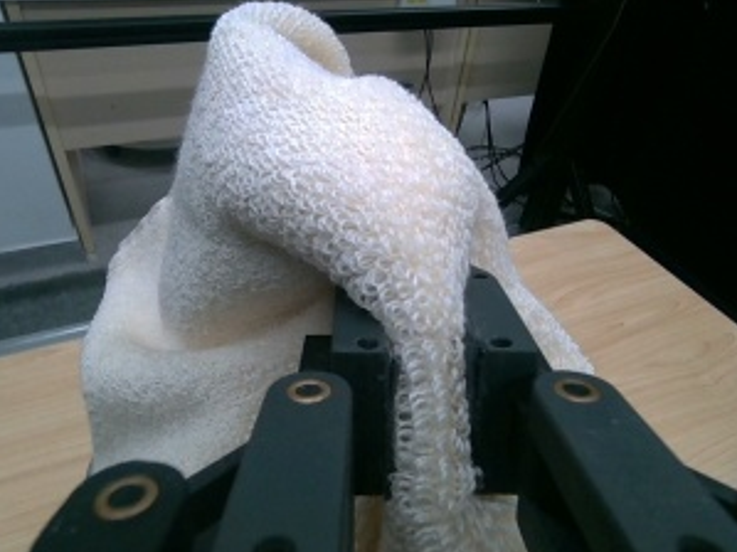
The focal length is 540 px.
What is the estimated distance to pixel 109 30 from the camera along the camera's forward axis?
2.967 ft

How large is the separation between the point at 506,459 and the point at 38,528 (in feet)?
1.414

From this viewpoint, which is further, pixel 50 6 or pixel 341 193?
pixel 50 6

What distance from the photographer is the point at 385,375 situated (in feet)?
0.267

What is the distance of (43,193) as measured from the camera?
1.302 meters

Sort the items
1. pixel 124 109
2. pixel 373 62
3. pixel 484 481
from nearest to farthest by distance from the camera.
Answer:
1. pixel 484 481
2. pixel 124 109
3. pixel 373 62

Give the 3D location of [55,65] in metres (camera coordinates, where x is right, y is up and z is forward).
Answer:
(-0.694, 0.467, 1.163)

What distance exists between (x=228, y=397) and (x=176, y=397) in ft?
0.047

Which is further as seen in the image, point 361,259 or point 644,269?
point 644,269

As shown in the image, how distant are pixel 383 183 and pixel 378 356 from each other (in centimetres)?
2.9

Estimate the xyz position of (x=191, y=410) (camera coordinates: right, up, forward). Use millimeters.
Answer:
(-42, -32, 127)

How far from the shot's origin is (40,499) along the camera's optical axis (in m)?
0.402

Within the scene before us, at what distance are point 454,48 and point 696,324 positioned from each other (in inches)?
46.28

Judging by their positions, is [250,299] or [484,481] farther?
[250,299]

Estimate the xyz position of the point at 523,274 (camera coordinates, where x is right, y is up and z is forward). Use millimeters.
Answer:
(192, 1, 666)

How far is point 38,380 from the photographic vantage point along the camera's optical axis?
48.1 centimetres

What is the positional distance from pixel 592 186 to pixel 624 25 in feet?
1.715

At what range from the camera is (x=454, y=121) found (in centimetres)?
173.0

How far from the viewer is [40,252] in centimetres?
136.8

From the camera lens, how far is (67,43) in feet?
2.933

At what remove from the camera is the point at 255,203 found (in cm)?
9.2

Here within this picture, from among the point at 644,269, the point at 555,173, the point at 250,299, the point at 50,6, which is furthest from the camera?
the point at 555,173

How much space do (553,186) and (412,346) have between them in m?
1.653
